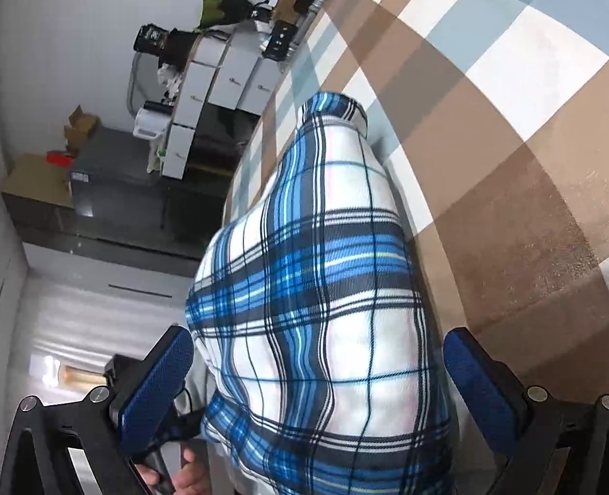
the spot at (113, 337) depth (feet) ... 9
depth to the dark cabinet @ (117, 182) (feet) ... 5
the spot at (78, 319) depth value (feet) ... 9
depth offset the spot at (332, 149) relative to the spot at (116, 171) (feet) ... -5
